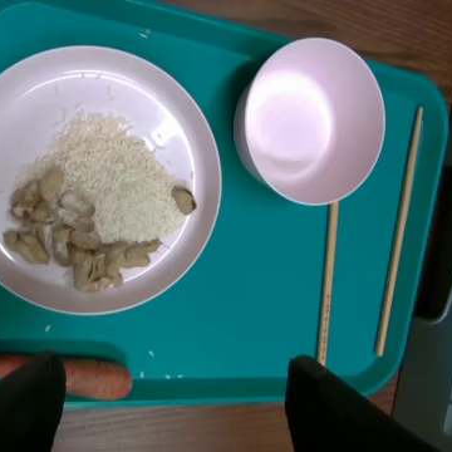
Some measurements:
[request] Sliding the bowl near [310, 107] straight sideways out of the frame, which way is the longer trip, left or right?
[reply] Left
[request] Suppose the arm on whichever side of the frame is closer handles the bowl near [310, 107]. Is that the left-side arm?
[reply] No
